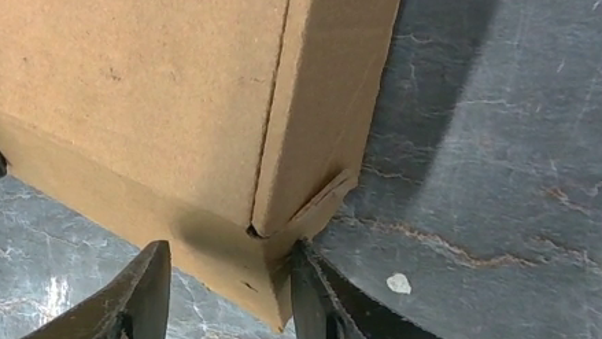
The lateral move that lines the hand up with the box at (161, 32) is 0.6 inches left.
